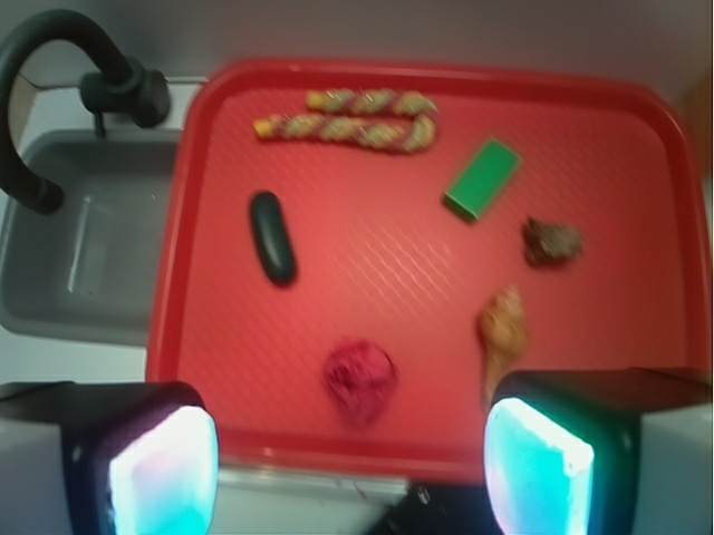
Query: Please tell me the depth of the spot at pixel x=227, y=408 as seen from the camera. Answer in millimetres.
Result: around 267mm
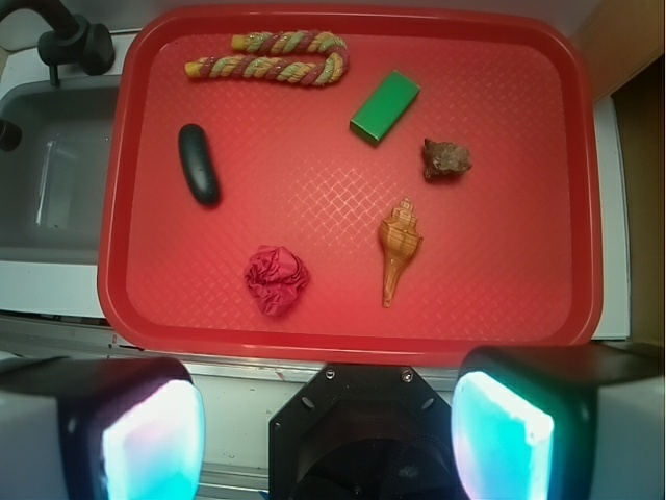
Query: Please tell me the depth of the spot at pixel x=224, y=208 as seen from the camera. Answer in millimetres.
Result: around 298mm
